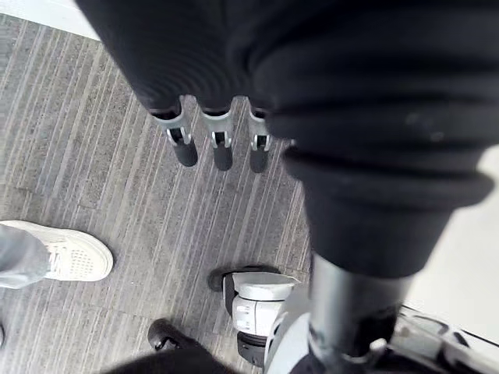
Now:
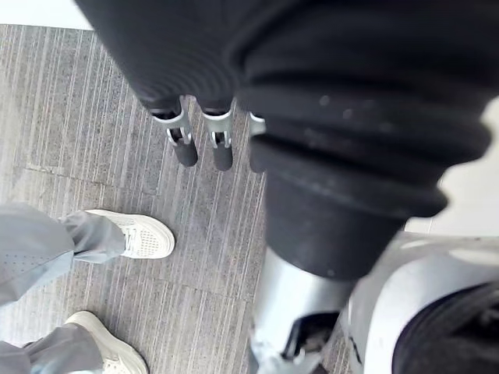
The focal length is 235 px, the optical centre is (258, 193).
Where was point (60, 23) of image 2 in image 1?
[4, 9]
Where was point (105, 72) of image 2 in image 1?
[50, 69]
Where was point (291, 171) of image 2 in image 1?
moved
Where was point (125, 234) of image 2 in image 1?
[52, 253]
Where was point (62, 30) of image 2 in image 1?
[2, 16]
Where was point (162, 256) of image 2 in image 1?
[97, 279]
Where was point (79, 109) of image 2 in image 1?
[10, 104]
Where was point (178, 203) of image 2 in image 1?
[123, 220]
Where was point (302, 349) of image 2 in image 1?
moved
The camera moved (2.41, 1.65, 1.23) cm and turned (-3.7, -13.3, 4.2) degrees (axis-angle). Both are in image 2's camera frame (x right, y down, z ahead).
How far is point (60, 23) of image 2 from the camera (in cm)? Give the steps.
Match in image 1: (4, 9)
Lens distortion: too large to triangulate
Depth ≈ 55.1 cm
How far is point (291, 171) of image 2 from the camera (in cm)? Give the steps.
Match in image 1: it moved, so can't triangulate
Depth ≈ 5.7 cm
